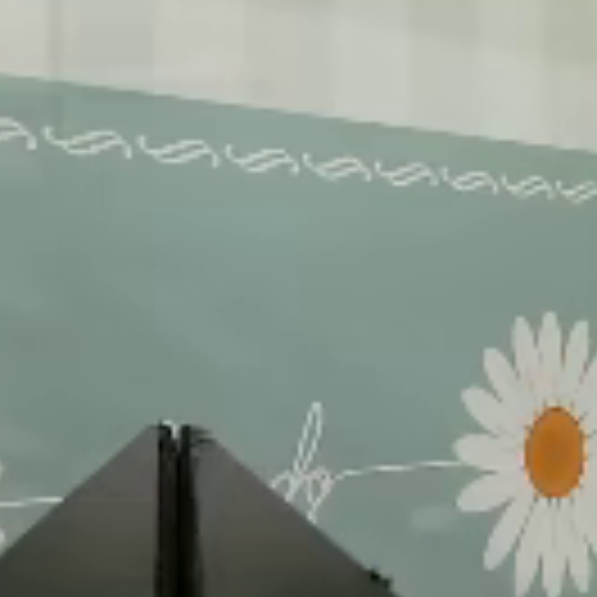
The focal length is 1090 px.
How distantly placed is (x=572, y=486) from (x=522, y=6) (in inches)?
8.24

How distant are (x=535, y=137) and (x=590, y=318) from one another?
0.085 meters

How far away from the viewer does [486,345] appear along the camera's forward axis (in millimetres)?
460

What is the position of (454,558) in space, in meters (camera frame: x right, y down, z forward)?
(0.062, 0.105, 0.445)

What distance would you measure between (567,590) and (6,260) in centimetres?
29.3

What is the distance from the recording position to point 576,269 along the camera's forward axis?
1.628 feet

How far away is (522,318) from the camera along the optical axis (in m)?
0.473

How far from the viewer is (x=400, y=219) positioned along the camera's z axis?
0.433 m

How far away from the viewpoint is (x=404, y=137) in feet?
1.430

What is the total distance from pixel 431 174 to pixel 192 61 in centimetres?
11.8

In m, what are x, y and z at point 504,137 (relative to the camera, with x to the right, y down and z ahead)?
(0.087, -0.068, 0.470)

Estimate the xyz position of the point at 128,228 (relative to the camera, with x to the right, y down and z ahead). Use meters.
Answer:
(-0.056, -0.023, 0.359)

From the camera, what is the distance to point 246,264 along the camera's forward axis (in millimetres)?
388

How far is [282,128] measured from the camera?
1.311 ft

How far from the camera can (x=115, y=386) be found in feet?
1.161

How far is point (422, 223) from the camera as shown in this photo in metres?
0.441

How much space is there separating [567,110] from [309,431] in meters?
0.198

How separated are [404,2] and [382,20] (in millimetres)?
15
